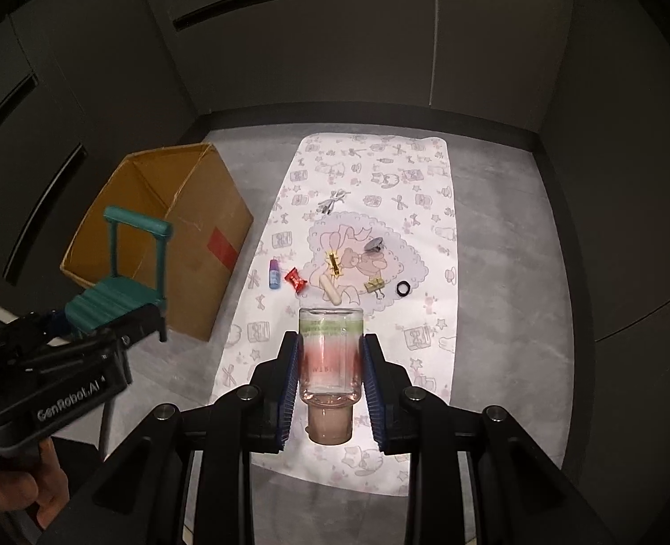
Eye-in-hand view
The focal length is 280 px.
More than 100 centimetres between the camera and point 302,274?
nope
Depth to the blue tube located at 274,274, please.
49.8 centimetres
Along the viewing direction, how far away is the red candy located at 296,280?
48.8 centimetres
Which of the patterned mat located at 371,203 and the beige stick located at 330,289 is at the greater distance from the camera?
the patterned mat
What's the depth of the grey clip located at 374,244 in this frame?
50.9 centimetres
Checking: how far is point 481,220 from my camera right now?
51.5 centimetres
